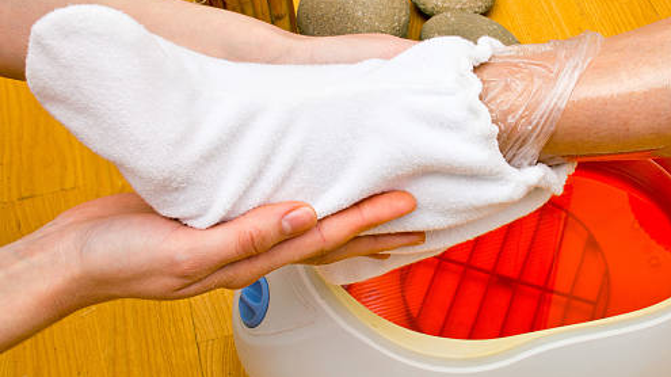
Find the depth of the white terry cloth mitt near (286, 132). (in centimeters)
65.8
Estimate how far from the lens the smooth oval stone near (353, 3) is. (in centimeters)
98.7
Tell me the distance from the viewpoint to the paraffin wax bath machine near (514, 318). (in centimeters)
82.4
So how far away from us is the surface at (610, 345) in this picture in centimeters?
76.5
please estimate depth for the surface at (595, 214)
(in centimeters)
86.5
Tell me how far into the scene the surface at (262, 44) sits, measured from the camera. (in centimeters)
79.6
